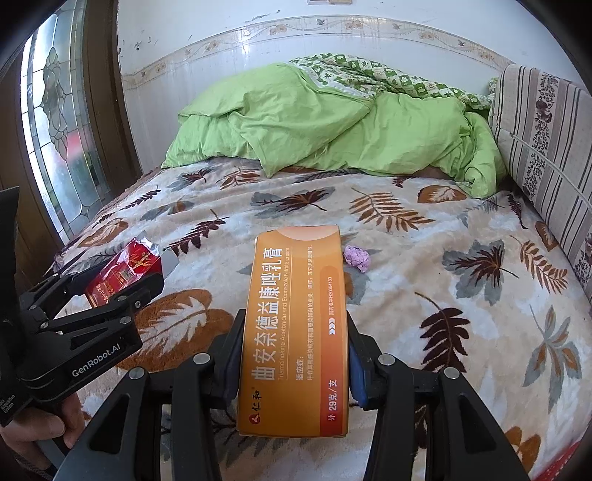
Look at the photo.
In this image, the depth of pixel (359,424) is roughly 13.0 centimeters.
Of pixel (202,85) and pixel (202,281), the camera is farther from pixel (202,85).
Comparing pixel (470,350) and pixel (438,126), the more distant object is pixel (438,126).
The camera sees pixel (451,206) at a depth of 37.6 centimeters.
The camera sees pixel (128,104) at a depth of 73.3 centimeters.
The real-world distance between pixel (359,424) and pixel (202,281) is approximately 23.6 centimeters.
